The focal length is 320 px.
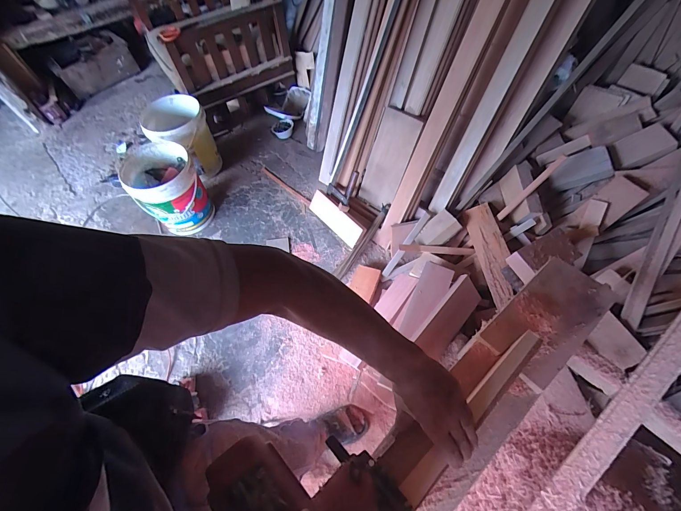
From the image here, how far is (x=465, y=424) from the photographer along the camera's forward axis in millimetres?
441

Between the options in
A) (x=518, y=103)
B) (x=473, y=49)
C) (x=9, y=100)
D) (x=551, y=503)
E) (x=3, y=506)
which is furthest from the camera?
(x=9, y=100)

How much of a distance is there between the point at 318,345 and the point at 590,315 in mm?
920

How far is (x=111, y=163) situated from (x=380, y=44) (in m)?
1.637

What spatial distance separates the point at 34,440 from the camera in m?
0.188

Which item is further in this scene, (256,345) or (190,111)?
(190,111)

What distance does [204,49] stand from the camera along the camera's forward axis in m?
1.579

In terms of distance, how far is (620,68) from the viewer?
1.429m

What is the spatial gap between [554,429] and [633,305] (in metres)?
0.472

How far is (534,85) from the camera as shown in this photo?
1177 mm

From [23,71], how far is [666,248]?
324.4 centimetres

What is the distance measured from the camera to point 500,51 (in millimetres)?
1113

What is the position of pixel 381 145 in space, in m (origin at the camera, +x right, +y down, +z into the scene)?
(0.188, -0.505, 1.453)

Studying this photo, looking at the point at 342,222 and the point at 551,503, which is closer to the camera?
the point at 551,503

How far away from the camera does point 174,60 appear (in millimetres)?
1483

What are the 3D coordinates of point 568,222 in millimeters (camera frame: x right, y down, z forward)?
(921, -132, 1277)

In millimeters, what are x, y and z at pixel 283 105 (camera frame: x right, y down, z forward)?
(-370, -981, 2060)

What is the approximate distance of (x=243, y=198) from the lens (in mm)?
1710

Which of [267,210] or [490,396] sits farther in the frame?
[267,210]

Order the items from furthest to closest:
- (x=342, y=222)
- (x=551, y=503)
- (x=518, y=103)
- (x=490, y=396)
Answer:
(x=342, y=222) > (x=518, y=103) > (x=551, y=503) > (x=490, y=396)

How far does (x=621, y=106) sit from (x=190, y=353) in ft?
6.959

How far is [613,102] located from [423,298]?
1.258 m

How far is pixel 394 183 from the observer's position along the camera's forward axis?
143.9cm
